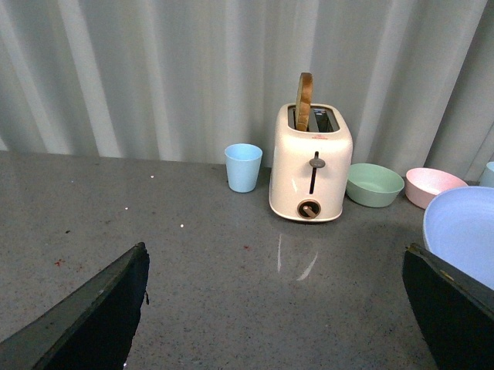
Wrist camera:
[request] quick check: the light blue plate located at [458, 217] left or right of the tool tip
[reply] right
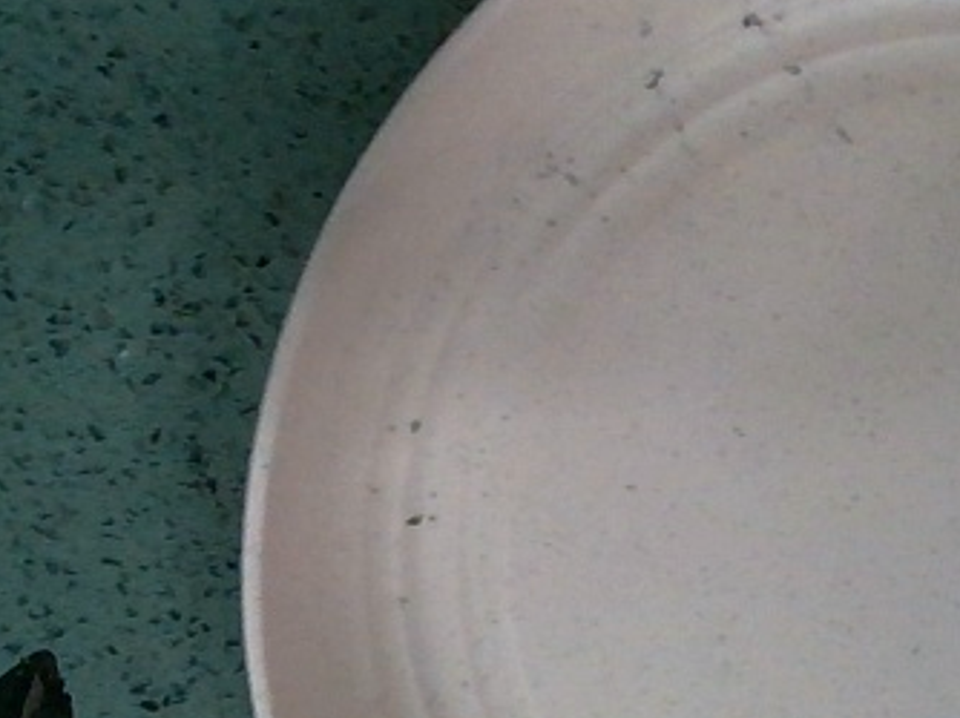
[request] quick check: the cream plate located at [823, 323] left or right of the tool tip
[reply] right
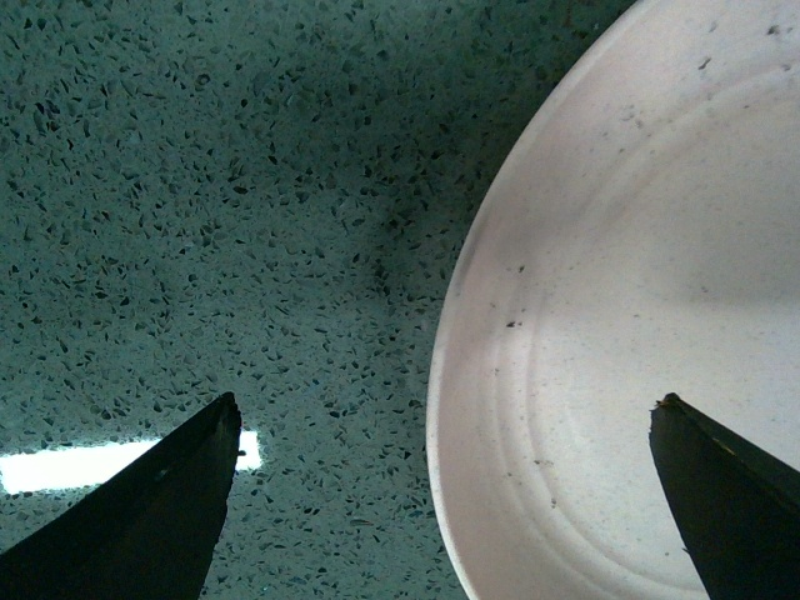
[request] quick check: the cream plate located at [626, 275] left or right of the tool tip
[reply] right
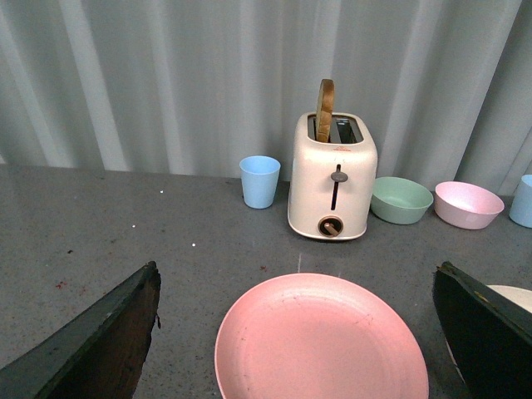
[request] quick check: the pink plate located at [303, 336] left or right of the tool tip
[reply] right
